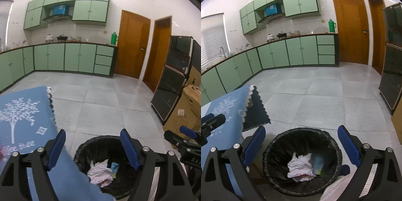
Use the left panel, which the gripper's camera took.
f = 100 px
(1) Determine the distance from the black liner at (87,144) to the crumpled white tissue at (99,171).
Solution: Approx. 8.1 in
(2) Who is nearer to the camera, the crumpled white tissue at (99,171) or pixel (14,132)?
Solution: Pixel (14,132)
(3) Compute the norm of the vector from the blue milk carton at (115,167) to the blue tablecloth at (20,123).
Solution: Approx. 22.5 in
